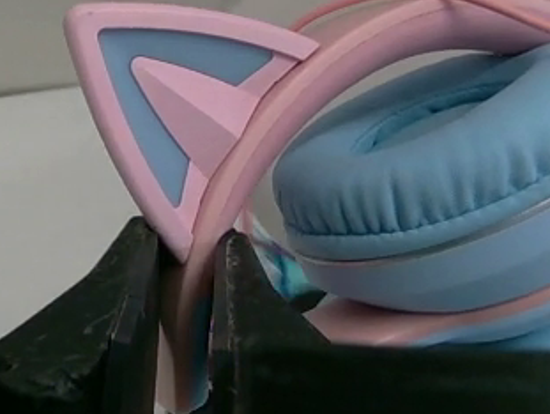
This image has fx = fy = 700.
> How far does the camera sit from the spot at (239, 204)? In cm, please. No need to be exact. Spell it out.
fourteen centimetres
> How far is the spot at (543, 275) located from the spot at (239, 204)? In cm, please. No need to be exact. Spell it out.
seven centimetres
> How far does the camera sit from the spot at (45, 140)? In cm, please. No need to be exact. Spell it out.
eighty-five centimetres
> So how far is the spot at (483, 101) from the spot at (45, 140)? In cm, please. No need to be exact. Spell it out.
seventy-eight centimetres
